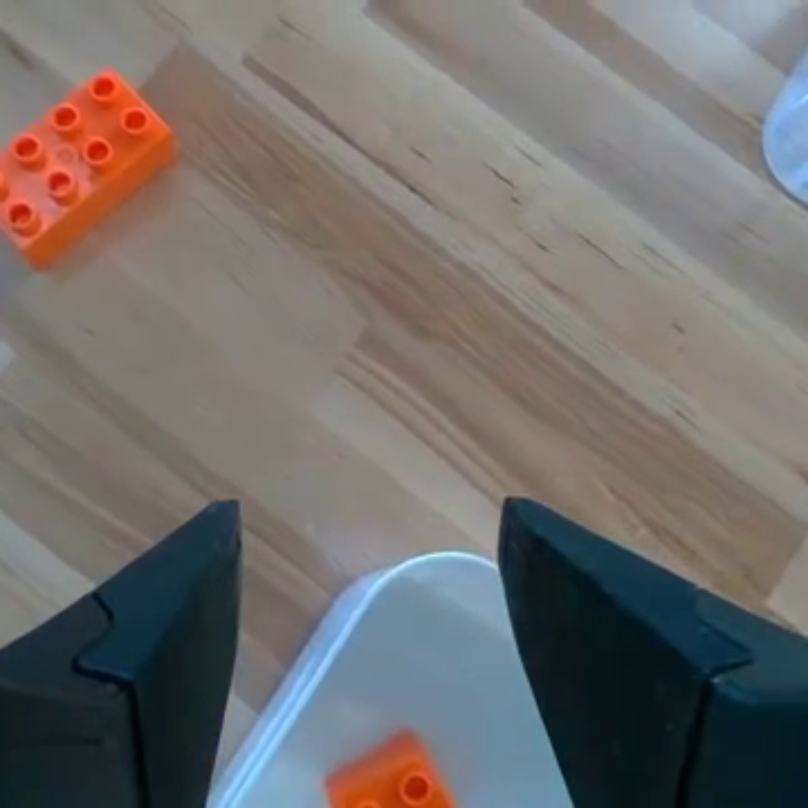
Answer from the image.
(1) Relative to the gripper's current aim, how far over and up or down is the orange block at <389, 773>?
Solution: I'd say 13 millimetres to the right and 120 millimetres down.
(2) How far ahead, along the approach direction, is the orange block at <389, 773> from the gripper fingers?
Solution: 66 millimetres more.
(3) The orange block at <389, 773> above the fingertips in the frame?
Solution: No.
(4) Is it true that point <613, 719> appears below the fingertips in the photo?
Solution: Yes.
